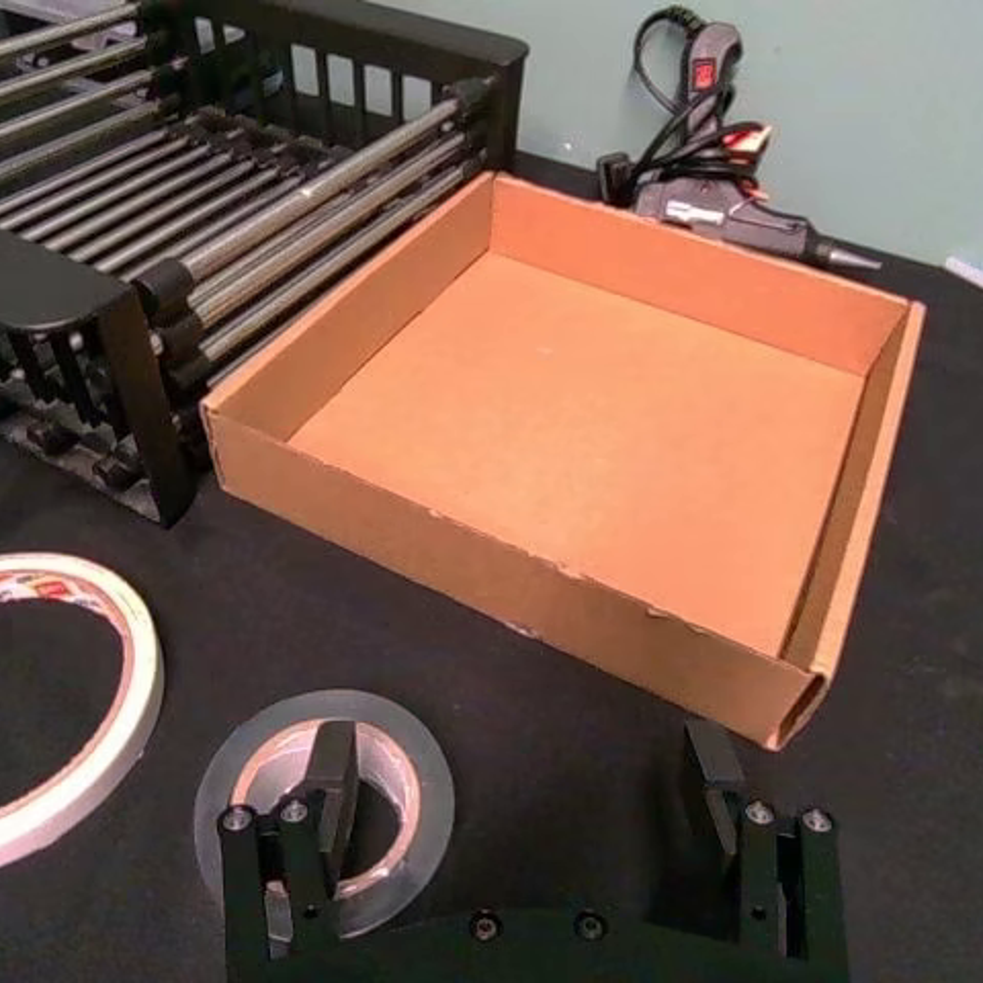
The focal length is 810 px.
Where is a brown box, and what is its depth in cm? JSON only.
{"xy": [607, 424], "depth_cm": 31.8}
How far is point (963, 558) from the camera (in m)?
0.283
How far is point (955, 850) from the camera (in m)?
0.211
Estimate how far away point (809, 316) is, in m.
0.345
